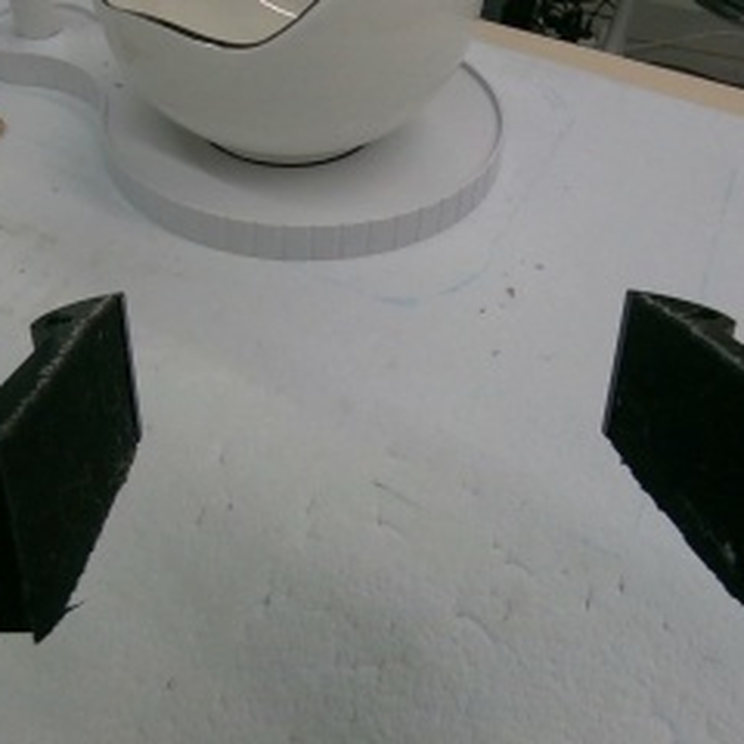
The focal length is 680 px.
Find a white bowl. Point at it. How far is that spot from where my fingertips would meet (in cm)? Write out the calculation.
Where the fingertips would meet: at (371, 410), depth ≈ 11.2 cm
White bowl: at (289, 79), depth ≈ 20.2 cm
Ahead = object depth − fingertip depth = 20.2 − 11.2 = 9.0 cm
Right of the fingertips ≈ -1.7 cm
Down from the fingertips ≈ -9.4 cm
Total distance = √(ahead² + right² + down²) = √(9.0² + (-1.7)² + (-9.4)²) = 13.1 cm
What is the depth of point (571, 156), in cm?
28.6
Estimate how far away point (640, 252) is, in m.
0.246
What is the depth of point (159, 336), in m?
0.213
